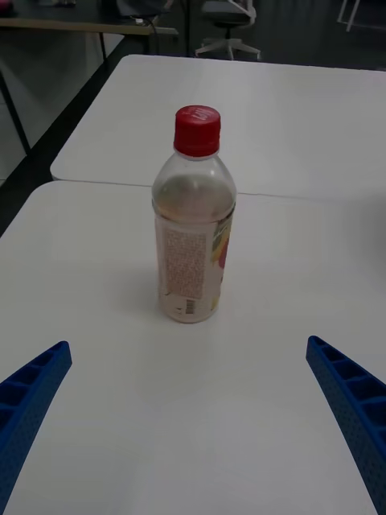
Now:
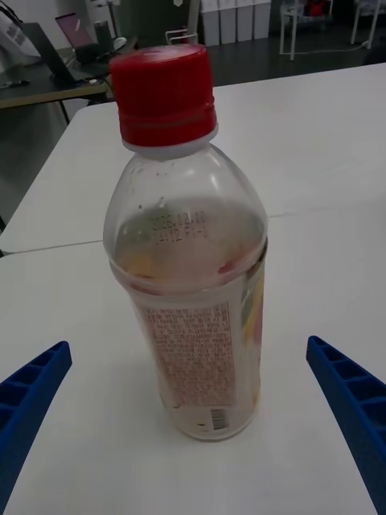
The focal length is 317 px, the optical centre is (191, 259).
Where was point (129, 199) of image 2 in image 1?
[170, 173]
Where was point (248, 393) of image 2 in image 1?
[210, 295]
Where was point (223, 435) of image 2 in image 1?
[190, 320]
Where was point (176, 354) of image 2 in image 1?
[175, 258]
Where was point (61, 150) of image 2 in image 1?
[105, 96]
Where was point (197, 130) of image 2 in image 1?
[208, 150]
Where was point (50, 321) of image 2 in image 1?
[88, 234]
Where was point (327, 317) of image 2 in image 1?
[277, 271]
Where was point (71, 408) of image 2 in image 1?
[99, 289]
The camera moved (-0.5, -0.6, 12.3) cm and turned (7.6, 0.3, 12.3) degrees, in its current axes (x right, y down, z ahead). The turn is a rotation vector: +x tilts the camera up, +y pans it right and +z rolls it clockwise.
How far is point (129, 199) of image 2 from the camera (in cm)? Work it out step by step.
In image 1: (170, 173)
Lens distortion: small
With the camera's turn undone = (170, 173) rotated by (-7.6, -0.3, -12.3) degrees = (156, 223)
Shift in x = 156 - 129 = 27 px
Pixels from centre = 156 - 191 = -35 px
Depth = (focal length * move right - pixels from centre * move ahead) / shift = (317 * (-0.5) - (-35) * 12.3) / 27 = (-158.5 - (-430.5)) / 27 = 272 / 27 = 10.1 cm
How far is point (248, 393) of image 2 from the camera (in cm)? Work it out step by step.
In image 1: (210, 295)
Lens distortion: small
With the camera's turn undone = (210, 295) rotated by (-7.6, -0.3, -12.3) degrees = (221, 333)
Shift in y = 333 - 393 = -60 px
Pixels from centre = 333 - 259 = 74 px
Depth = (focal length * move down - pixels from centre * move ahead) / shift = (317 * (-0.6) - 74 * 12.3) / (-60) = (-190.2 - 910.2) / (-60) = -1100.4 / (-60) = 18.3 cm
